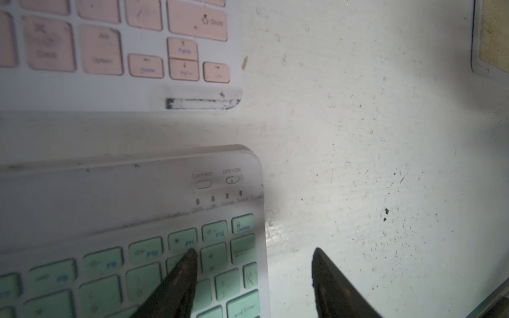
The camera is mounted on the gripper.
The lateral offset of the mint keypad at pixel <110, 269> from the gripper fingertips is 6 cm left.
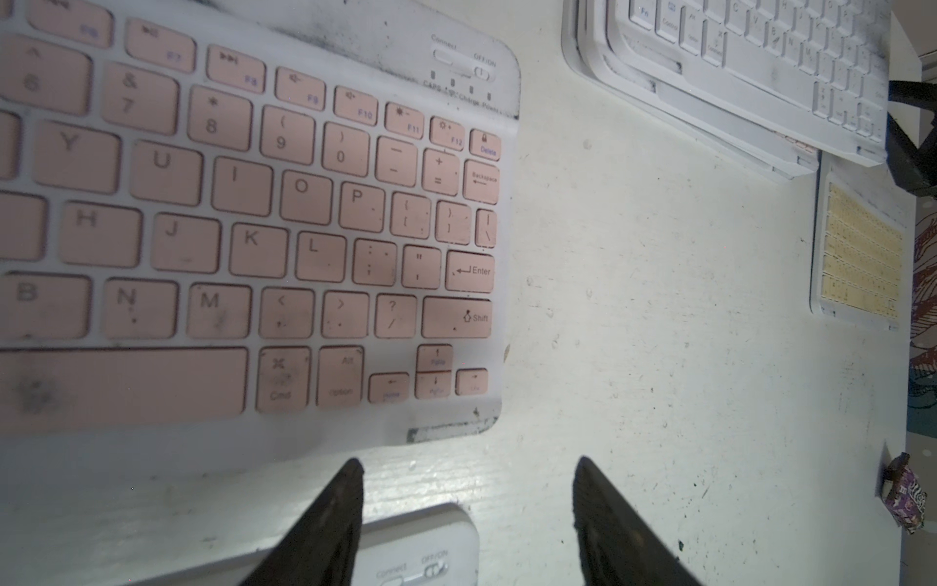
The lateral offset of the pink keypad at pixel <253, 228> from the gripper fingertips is 6 cm left.
